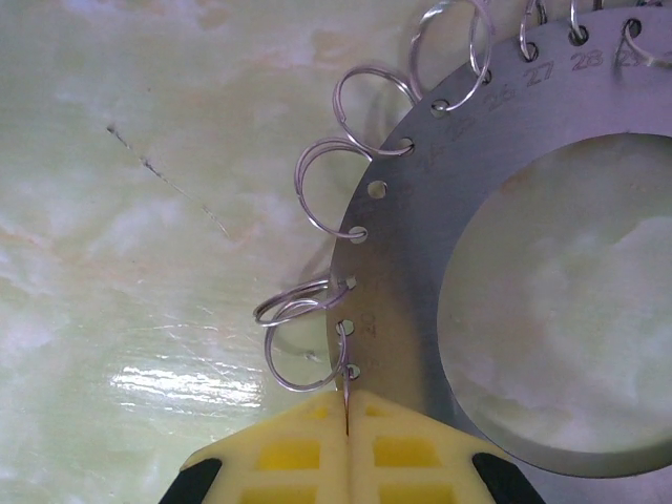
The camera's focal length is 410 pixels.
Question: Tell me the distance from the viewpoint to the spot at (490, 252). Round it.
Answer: 10cm or so.

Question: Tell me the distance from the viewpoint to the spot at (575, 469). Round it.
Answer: 11cm or so.

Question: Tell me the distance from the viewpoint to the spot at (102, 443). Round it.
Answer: 12cm or so.

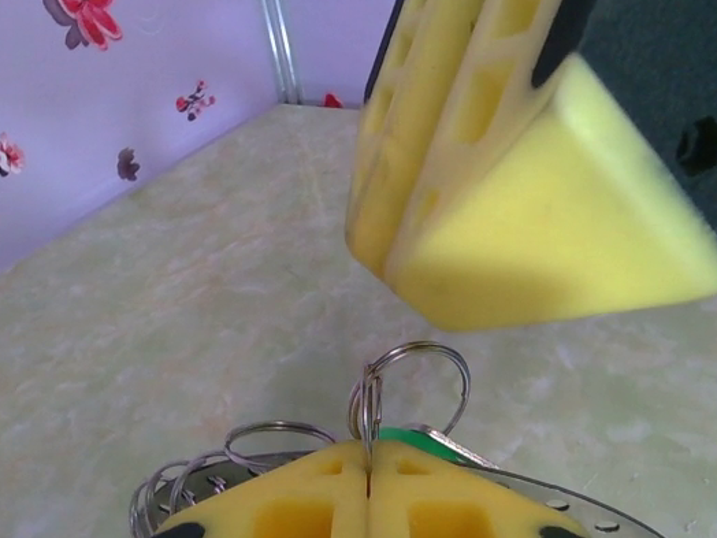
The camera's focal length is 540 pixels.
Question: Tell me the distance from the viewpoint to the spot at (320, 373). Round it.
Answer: 38cm or so.

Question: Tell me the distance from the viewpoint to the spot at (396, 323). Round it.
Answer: 41cm or so.

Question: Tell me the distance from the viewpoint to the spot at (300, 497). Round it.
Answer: 7cm or so.

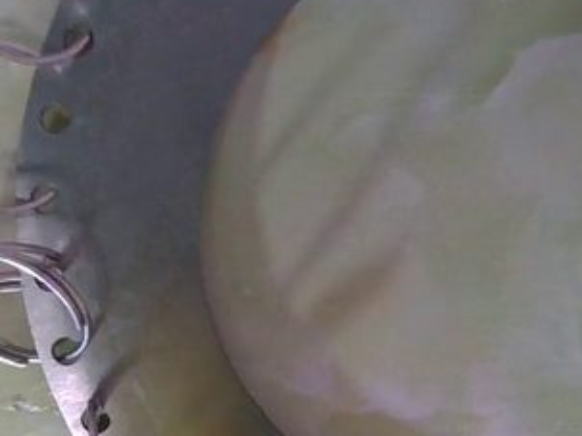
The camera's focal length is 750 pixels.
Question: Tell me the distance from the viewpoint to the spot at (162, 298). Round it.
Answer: 11cm or so.

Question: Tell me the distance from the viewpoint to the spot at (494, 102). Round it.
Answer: 11cm or so.

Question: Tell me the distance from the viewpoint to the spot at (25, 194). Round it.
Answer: 11cm or so.

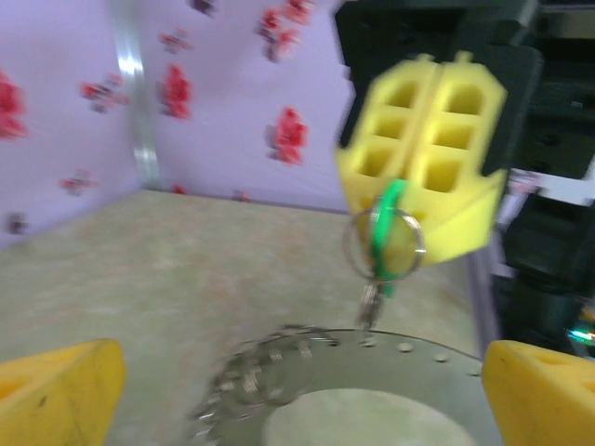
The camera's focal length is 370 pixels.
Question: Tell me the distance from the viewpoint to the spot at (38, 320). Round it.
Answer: 42cm or so.

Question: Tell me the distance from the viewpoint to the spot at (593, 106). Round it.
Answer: 12cm or so.

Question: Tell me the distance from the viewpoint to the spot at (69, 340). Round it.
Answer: 39cm or so.

